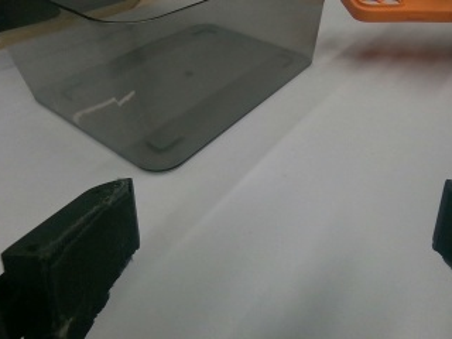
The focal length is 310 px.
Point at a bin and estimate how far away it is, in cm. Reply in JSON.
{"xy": [164, 85], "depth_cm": 16.8}
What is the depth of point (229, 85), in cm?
21.6
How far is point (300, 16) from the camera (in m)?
0.256
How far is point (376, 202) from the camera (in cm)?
20.3
